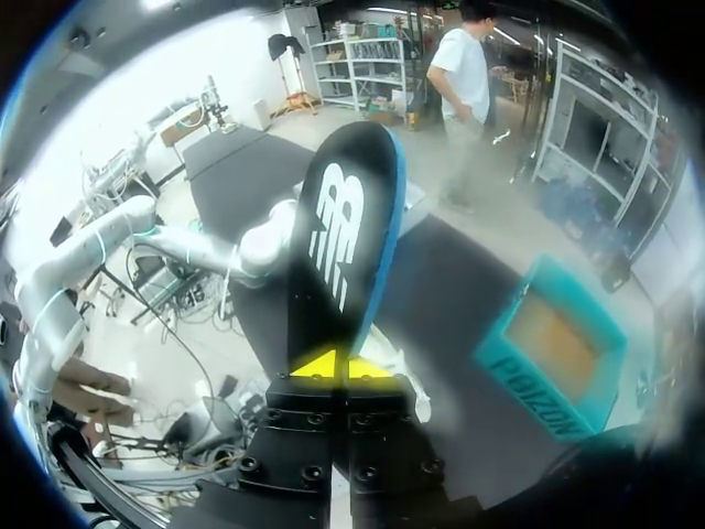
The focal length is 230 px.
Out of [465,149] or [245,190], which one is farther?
[465,149]

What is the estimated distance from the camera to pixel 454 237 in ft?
2.23

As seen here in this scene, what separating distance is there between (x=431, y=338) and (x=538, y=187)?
271.6 centimetres

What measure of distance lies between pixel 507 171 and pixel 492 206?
849 mm

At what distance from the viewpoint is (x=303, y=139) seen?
3.15 metres

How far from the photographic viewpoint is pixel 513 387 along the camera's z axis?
36.8 centimetres

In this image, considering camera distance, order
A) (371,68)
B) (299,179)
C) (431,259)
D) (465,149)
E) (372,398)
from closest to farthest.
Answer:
(372,398)
(431,259)
(299,179)
(465,149)
(371,68)

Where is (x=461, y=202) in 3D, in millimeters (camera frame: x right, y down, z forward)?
(1075, -603, 1907)

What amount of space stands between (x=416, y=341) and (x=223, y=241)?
56.9 centimetres

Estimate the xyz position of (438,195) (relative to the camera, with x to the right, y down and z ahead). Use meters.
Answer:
(0.883, -0.673, 1.990)

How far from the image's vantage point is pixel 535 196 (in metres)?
1.83

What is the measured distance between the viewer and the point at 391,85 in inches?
112.21

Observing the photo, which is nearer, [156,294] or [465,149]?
[156,294]

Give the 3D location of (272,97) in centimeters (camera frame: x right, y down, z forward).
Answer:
(-147.6, -346.6, 365.9)

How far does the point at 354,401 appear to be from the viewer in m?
0.07

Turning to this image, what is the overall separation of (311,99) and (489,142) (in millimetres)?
3763

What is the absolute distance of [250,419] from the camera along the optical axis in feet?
3.12

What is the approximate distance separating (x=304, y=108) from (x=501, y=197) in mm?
4440

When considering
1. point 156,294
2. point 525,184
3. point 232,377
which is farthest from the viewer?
point 525,184

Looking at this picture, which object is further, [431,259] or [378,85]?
[378,85]

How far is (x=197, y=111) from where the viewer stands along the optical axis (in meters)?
2.67

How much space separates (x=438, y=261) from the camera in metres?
0.64

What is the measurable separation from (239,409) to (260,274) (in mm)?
919
